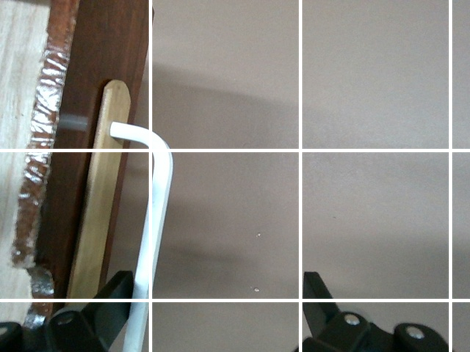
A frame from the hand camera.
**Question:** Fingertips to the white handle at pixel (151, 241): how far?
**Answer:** Distance from the fingertips to the white handle at pixel (151, 241): 0.052 metres.

